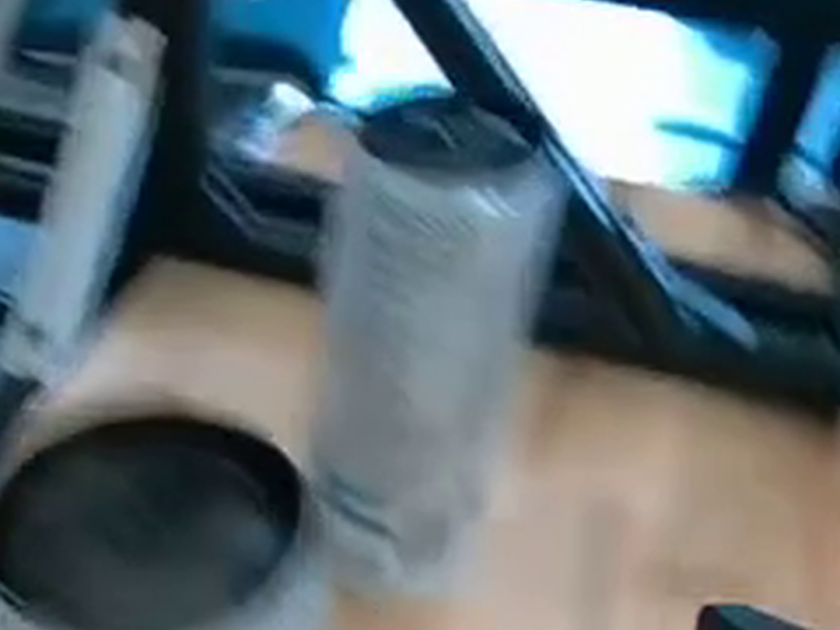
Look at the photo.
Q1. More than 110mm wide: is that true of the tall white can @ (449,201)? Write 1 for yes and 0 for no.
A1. 0

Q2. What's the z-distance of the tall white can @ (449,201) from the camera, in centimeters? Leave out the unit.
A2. 27.8

